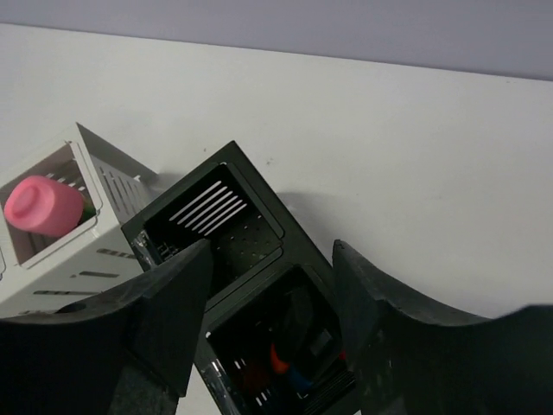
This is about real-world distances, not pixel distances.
Query: Can you estimate how far the spot at pixel 254,266 is from the spot at pixel 503,247? Reply in plain English.
Result: About 0.241 m, straight-line.
Query: So how far away from us is the spot at pixel 339,252 in this picture? Reply in plain English.
Result: About 0.133 m from the camera.
Query: What distance separates the spot at pixel 339,252 from the spot at pixel 249,293? Reply in plain English.
Result: roughly 0.100 m
Query: Between the spot at pixel 125,72 and the spot at pixel 236,112, what's the distance? Reply in plain English.
Result: About 0.185 m apart.
Query: Could you check which is nearer to the camera, the spot at pixel 404,379 or the spot at pixel 125,72? Reply in plain English.
Result: The nearer one is the spot at pixel 404,379.
Query: Is the spot at pixel 249,293 or is the spot at pixel 503,247 the farther one from the camera? Reply in plain English.
Result: Looks like the spot at pixel 503,247.
Query: am i right that the spot at pixel 254,266 is further from camera than the spot at pixel 236,112
Result: No
